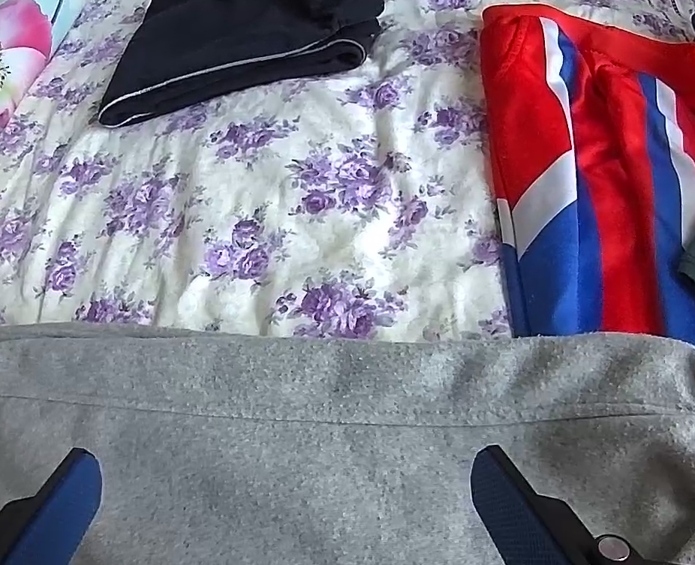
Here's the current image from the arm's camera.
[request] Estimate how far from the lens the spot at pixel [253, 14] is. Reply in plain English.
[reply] From the lens, the spot at pixel [253, 14] is about 368 mm away.
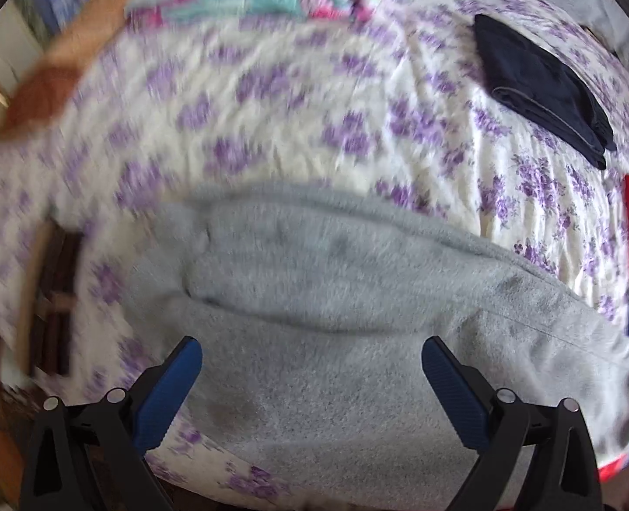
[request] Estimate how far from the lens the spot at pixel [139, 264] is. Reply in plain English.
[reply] From the lens, the spot at pixel [139, 264] is about 136 mm away.
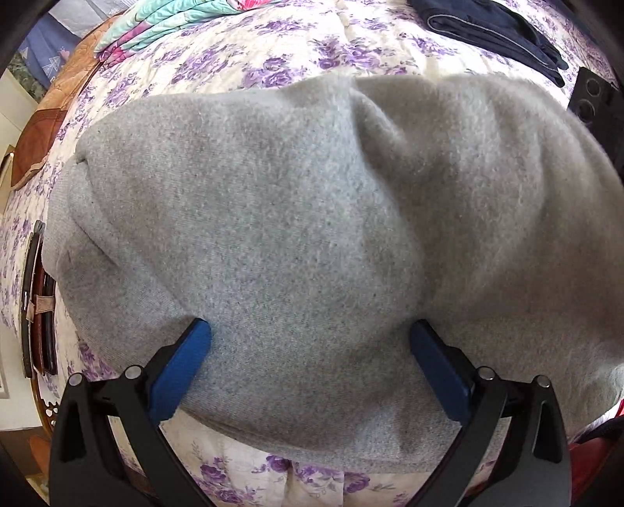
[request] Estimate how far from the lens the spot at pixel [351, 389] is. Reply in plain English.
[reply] From the lens, the spot at pixel [351, 389] is about 95 mm away.
